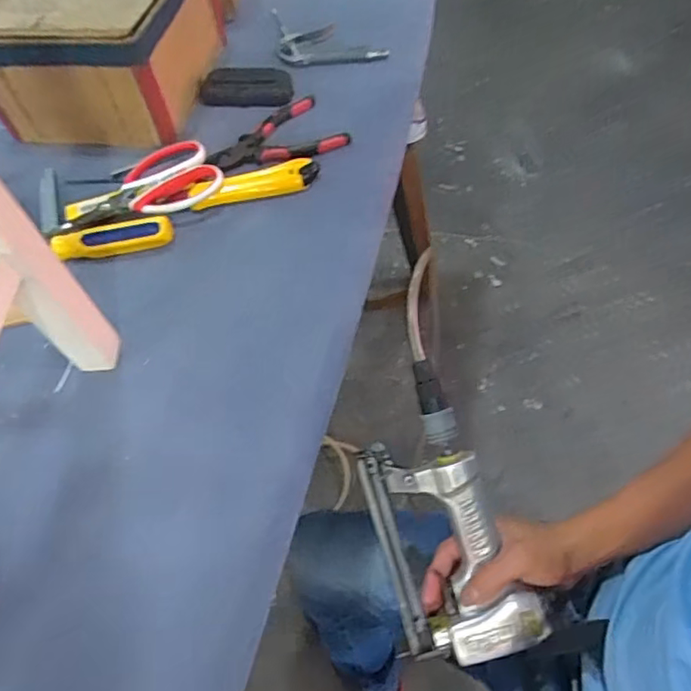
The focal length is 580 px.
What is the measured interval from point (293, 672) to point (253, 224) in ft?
2.661

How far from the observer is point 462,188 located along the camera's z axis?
1697 mm

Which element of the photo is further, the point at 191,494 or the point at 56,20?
the point at 56,20

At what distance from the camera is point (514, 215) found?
161.2 cm

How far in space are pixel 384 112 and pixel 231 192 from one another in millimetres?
220

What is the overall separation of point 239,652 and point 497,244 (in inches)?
52.74

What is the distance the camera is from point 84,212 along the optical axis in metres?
0.597

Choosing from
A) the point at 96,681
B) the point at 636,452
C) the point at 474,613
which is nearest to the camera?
the point at 96,681

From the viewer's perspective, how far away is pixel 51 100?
2.118 ft

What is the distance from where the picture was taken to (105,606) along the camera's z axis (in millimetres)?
393

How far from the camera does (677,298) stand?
1.425 metres

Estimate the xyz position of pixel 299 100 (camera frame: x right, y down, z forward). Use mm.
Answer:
(-55, -289, 682)

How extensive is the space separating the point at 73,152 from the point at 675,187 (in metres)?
1.631

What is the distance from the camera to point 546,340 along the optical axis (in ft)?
4.511

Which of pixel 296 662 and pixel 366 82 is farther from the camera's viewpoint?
pixel 296 662

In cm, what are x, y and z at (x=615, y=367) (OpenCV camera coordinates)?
(61.5, 5.1, 131.6)

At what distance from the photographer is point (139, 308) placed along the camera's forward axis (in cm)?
53.9

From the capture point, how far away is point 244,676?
392 mm

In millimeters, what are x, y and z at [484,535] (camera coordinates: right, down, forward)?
(118, 162, 493)

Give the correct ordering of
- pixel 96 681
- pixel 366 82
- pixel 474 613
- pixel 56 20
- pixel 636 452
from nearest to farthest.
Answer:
pixel 96 681 < pixel 474 613 < pixel 56 20 < pixel 366 82 < pixel 636 452

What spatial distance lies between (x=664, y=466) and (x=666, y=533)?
54 mm

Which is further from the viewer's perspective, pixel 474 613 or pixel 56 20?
pixel 56 20

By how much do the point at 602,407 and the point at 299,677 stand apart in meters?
0.832
